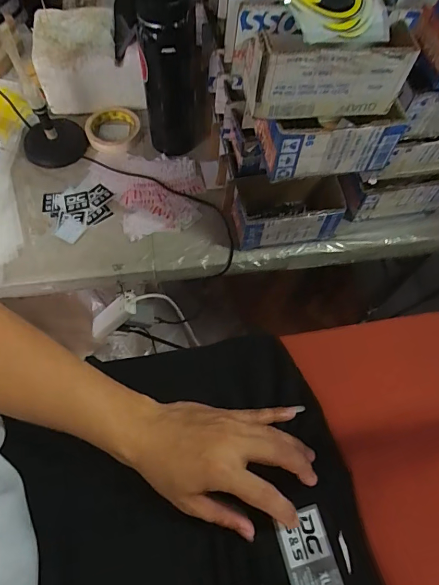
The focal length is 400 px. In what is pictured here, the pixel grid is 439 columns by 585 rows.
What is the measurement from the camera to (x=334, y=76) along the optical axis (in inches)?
15.23

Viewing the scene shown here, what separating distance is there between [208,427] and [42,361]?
0.148 metres

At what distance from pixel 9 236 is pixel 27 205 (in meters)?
0.074

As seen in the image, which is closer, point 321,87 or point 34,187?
point 321,87

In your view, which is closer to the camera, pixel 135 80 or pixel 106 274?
pixel 106 274

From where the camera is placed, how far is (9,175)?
27.16 inches

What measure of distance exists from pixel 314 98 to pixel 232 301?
3.166 ft

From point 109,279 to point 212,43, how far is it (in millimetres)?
434

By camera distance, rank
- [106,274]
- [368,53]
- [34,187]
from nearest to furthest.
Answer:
[368,53]
[106,274]
[34,187]

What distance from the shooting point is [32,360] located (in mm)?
321

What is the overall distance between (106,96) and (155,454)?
2.176 feet

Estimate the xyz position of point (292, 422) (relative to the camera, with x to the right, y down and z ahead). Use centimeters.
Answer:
(7.1, 12.6, 38.9)

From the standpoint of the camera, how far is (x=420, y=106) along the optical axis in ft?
1.616

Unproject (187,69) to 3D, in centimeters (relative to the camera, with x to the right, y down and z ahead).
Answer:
(-5.2, -36.0, 64.7)

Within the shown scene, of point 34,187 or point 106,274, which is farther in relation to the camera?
point 34,187

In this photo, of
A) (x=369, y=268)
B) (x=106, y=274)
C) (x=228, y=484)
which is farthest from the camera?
(x=369, y=268)

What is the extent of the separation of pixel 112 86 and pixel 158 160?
15.6cm

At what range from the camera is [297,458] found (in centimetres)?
33.7

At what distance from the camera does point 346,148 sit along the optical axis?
461 millimetres

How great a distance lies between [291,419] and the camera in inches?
15.34

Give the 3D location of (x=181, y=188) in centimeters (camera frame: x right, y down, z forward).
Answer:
(-6.7, -18.1, 69.8)

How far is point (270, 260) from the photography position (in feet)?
2.143

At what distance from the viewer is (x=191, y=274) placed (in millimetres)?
636
